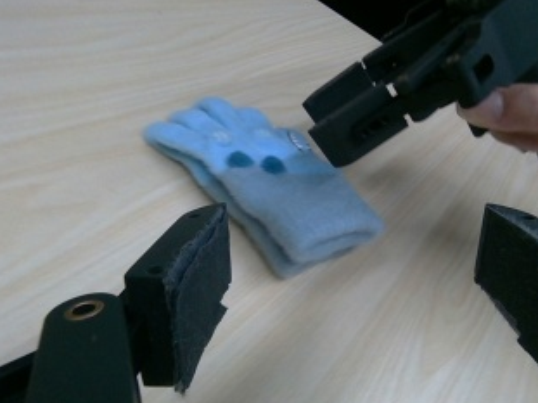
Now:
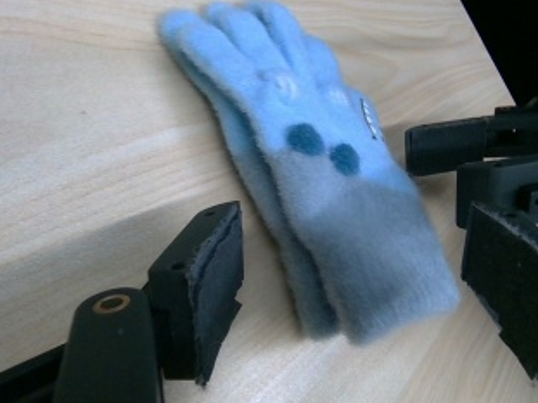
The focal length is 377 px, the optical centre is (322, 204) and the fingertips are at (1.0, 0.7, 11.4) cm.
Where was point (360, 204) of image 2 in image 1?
[288, 185]
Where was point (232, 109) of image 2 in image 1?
[193, 161]
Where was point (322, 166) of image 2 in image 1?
[255, 172]
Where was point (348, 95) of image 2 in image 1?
[275, 132]
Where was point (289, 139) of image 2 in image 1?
[228, 162]
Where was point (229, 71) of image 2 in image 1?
[185, 141]
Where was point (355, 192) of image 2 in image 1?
[286, 181]
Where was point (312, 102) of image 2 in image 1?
[243, 141]
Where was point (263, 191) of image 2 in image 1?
[224, 198]
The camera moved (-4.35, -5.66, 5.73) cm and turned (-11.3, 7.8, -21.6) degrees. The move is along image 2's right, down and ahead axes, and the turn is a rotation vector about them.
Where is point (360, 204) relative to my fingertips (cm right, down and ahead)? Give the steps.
Match in image 1: (288, 185)
Lens distortion: small
Without the rotation = (288, 185) rotated by (11.3, -7.8, 21.6) degrees = (259, 87)
Shift in y = 87 - 204 = -117 px
Pixels from centre = 87 - 204 = -117 px
Depth = (focal length * move down - pixels from centre * move ahead) / shift = (377 * (-5.66) - (-117) * 5.73) / (-117) = (-2133.82 - (-670.41)) / (-117) = -1463.41 / (-117) = 12.5 cm
Right of the camera = (x - centre x) * depth / focal length = (360 - 322) * 12.5 / 377 = 1.3 cm
Down from the camera = (y - centre y) * depth / focal length = (204 - 204) * 12.5 / 377 = 0.0 cm
Offset = (right, down, depth) - fingertips = (1.3, 0.0, 12.5) - (1.0, 0.7, 11.4) = (0.3, -0.7, 1.1) cm
Would the fingertips close on that exact spot? maybe
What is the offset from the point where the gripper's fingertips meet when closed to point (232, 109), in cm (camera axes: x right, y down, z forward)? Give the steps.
Match in image 1: (193, 161)
Lens distortion: small
Without the rotation = (193, 161) rotated by (11.3, -7.8, 21.6) degrees = (167, 19)
Shift in y = 19 - 109 = -90 px
Pixels from centre = 19 - 204 = -185 px
Depth = (focal length * move down - pixels from centre * move ahead) / shift = (377 * (-5.66) - (-185) * 5.73) / (-90) = (-2133.82 - (-1060.05)) / (-90) = -1073.77 / (-90) = 11.9 cm
Right of the camera = (x - centre x) * depth / focal length = (232 - 322) * 11.9 / 377 = -2.8 cm
Down from the camera = (y - centre y) * depth / focal length = (109 - 204) * 11.9 / 377 = -3.0 cm
Offset = (right, down, depth) - fingertips = (-2.8, -3.0, 11.9) - (1.0, 0.7, 11.4) = (-3.8, -3.7, 0.5) cm
Would the fingertips close on that exact spot? no
